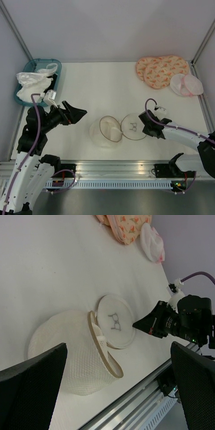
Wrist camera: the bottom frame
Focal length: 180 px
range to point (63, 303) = 16.5 inches
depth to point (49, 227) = 17.7 inches
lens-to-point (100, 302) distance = 19.3 inches
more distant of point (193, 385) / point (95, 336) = point (95, 336)
